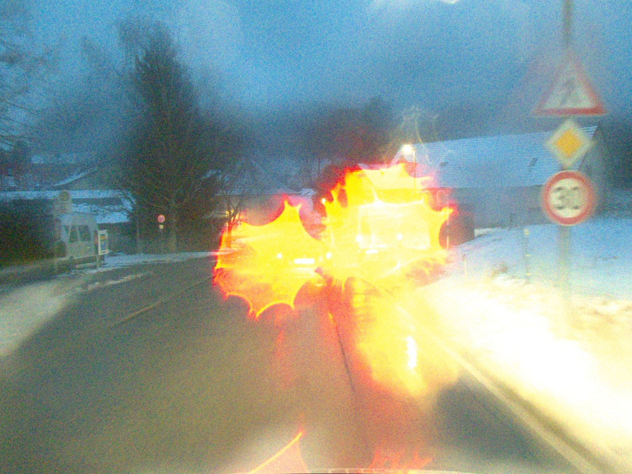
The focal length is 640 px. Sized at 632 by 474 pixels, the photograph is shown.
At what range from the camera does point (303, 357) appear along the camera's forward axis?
809 cm

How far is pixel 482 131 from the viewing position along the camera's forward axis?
23.9ft

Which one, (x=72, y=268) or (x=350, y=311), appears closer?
(x=350, y=311)

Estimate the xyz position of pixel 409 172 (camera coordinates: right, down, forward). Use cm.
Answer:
(1058, -695, 7170)

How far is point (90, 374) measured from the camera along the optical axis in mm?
7931

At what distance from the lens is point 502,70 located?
7062 millimetres

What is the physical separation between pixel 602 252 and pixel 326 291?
7.78 metres

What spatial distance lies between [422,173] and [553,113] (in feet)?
208

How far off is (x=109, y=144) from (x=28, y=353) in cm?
3212

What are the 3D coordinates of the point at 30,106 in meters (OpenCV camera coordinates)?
(-5.72, -2.50, 12.89)

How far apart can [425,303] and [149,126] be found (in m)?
31.4

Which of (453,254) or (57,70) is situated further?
(453,254)

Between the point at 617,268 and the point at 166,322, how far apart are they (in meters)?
9.81

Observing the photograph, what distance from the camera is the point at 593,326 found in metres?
7.40

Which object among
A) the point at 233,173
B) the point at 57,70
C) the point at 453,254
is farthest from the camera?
the point at 233,173

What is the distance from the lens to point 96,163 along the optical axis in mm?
36526

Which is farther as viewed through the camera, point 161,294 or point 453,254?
point 453,254

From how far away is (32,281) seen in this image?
21.0 meters

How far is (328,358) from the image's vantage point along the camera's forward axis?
26.3 ft

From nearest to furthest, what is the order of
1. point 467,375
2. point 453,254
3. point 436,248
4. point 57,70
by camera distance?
1. point 467,375
2. point 57,70
3. point 453,254
4. point 436,248

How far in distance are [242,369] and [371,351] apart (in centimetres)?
177

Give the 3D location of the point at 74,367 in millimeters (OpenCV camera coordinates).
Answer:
(-3198, 1643, 8520)

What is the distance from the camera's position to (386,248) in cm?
2808
